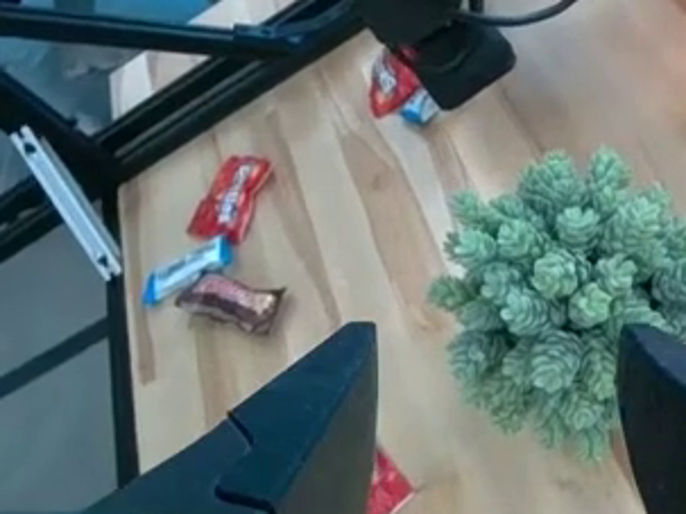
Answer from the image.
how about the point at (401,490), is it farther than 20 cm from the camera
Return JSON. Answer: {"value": true}
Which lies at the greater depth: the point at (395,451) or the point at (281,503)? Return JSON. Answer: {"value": "point at (395,451)"}
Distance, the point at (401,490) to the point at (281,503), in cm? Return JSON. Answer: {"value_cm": 41.1}
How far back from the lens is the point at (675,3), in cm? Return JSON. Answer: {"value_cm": 51.8}
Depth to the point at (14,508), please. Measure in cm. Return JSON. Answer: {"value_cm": 183.4}
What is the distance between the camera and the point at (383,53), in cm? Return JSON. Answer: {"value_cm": 64.3}
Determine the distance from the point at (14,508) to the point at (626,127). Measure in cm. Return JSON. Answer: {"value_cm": 177.6}
